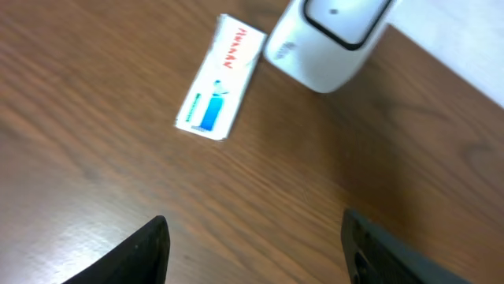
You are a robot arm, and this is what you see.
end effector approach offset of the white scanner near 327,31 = 18.8 cm.
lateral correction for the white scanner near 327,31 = Right.
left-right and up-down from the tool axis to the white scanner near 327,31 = Right: 7.2 cm, up: 6.6 cm.
